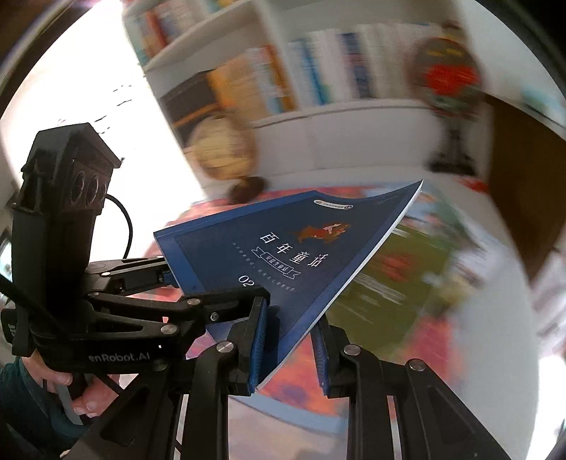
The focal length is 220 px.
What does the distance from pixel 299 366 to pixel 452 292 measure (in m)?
0.223

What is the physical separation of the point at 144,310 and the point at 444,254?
12.99 inches

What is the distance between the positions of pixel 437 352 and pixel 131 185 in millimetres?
2046

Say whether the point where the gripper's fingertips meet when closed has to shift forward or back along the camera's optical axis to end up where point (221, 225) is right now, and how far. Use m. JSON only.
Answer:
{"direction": "forward", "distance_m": 0.065}

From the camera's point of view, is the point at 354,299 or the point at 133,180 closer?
the point at 354,299

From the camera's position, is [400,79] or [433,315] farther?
[400,79]

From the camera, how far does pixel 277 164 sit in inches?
25.38

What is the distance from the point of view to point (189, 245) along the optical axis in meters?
0.166

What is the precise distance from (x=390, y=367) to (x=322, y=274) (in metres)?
0.071

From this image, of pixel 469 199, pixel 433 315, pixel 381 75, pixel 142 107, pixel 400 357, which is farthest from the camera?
pixel 142 107

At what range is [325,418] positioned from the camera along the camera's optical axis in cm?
18.2

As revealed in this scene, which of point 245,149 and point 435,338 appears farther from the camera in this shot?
point 245,149

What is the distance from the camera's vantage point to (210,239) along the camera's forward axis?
175 mm

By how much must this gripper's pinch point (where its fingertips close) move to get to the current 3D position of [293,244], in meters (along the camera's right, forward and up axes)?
(0.005, 0.038, 0.041)

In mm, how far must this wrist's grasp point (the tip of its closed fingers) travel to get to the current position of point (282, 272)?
26

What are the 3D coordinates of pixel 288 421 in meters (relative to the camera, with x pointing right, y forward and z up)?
(0.003, 0.190, -0.192)

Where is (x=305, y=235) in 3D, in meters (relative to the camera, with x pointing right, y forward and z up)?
(0.016, 0.175, 0.012)

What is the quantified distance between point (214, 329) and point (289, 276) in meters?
0.057

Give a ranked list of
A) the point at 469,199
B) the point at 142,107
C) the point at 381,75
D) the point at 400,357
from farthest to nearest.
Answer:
the point at 142,107
the point at 381,75
the point at 469,199
the point at 400,357

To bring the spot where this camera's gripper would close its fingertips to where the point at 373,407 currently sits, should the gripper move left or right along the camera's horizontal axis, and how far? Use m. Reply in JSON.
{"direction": "right", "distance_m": 0.023}

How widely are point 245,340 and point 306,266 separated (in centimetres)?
7.3

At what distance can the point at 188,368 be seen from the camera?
6.6cm

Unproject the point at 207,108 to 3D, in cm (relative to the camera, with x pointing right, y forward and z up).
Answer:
(-25.0, 56.0, 45.8)

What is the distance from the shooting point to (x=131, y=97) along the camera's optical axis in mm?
1208

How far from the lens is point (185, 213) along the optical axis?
0.663 meters

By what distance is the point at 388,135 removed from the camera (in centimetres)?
46.2

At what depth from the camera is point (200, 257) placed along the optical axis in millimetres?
158
